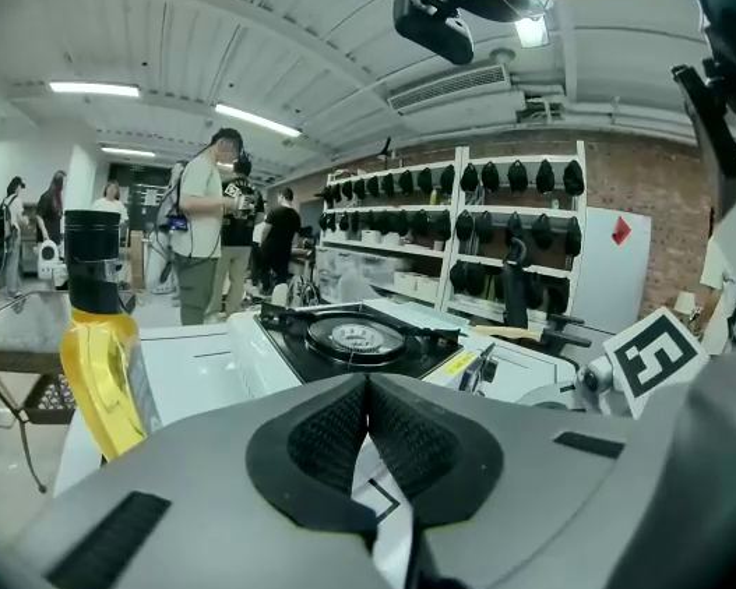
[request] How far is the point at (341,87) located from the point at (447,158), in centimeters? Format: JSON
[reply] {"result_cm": 166.5}
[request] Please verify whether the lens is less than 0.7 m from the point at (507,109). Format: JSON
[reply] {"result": false}
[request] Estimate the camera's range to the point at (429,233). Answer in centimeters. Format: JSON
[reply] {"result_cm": 204.3}
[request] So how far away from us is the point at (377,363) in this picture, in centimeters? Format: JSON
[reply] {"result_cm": 22.4}
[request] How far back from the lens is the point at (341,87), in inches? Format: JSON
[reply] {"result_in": 74.7}
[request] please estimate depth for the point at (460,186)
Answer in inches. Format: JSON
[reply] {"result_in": 66.6}
